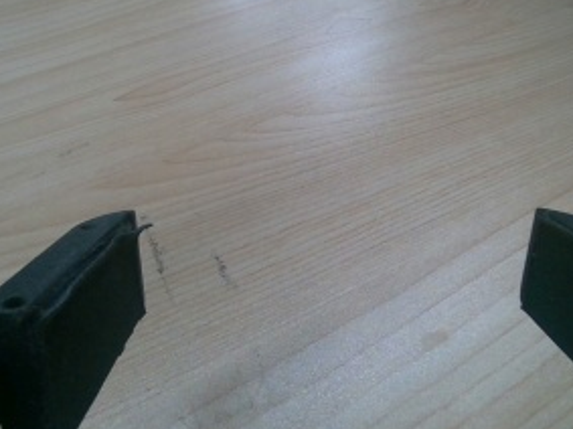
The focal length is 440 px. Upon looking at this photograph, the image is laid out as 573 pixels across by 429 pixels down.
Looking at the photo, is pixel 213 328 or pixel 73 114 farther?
pixel 73 114

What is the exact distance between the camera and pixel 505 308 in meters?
0.155

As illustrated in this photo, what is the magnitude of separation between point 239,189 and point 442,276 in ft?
0.290

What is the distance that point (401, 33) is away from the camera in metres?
0.255

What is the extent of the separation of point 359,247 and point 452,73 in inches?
4.85

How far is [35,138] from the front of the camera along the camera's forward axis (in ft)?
0.689

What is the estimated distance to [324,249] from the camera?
0.558 ft

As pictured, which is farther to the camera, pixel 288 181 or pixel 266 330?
pixel 288 181

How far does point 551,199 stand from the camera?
18.2cm

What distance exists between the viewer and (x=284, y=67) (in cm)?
23.8

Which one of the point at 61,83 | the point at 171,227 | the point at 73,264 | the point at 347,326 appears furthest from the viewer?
the point at 61,83

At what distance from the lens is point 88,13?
277 mm

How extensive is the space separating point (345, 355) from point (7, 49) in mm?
258

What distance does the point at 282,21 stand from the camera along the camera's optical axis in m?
0.266

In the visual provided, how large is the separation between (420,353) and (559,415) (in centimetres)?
4.3

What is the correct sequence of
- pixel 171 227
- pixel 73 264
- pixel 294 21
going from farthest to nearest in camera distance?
pixel 294 21 > pixel 171 227 > pixel 73 264

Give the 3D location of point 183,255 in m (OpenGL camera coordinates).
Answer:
(-0.040, -0.016, -0.170)

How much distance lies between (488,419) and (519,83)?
0.170 metres

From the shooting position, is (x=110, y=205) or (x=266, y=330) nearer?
(x=266, y=330)

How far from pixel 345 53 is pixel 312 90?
3.7 cm

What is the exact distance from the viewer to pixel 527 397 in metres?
0.137

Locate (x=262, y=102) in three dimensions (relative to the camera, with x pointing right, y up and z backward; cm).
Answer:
(-1.2, 5.7, -22.1)

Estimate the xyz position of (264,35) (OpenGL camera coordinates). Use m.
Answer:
(-0.013, 0.106, -0.257)
